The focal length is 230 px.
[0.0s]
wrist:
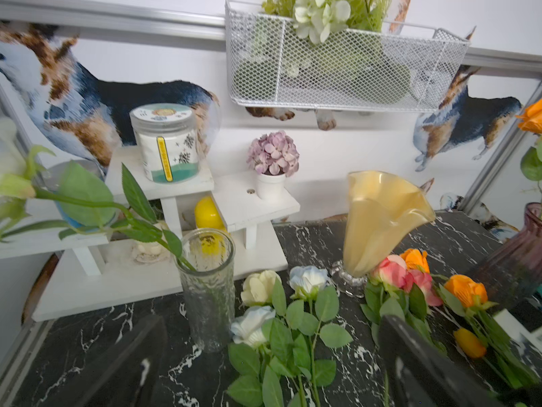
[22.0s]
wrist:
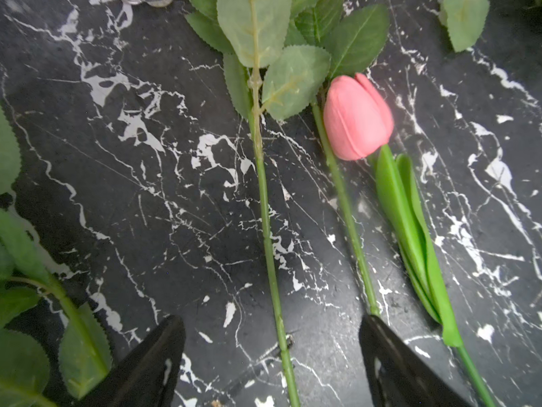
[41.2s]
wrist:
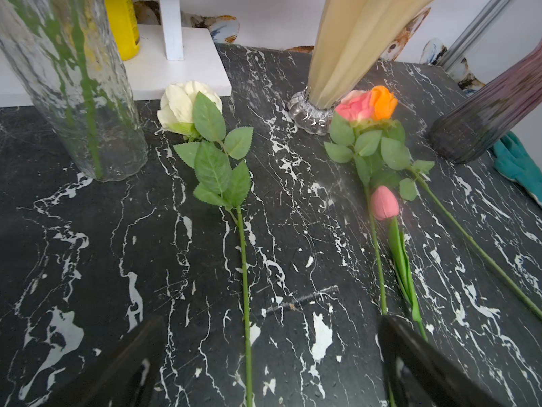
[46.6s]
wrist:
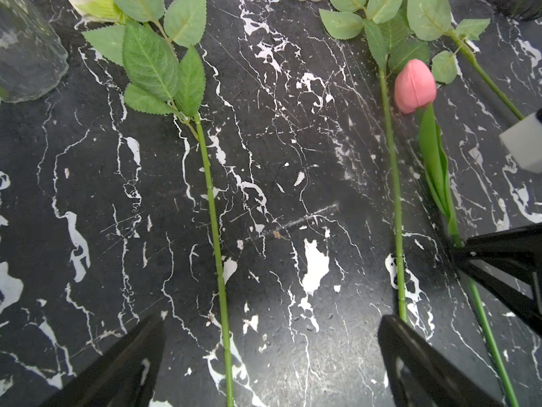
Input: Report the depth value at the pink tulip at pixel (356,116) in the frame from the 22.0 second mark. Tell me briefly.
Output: Roughly 4.8 in.
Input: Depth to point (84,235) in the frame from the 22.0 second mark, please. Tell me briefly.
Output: Close to 6.1 in.
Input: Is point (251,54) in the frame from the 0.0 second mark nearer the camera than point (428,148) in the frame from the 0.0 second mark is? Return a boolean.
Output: True
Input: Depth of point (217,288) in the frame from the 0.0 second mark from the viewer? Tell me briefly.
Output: Estimated at 11.8 in.
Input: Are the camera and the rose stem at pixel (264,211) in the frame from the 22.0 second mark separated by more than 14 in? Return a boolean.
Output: False
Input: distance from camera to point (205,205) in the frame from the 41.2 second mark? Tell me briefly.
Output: Roughly 11.0 in from the viewpoint.
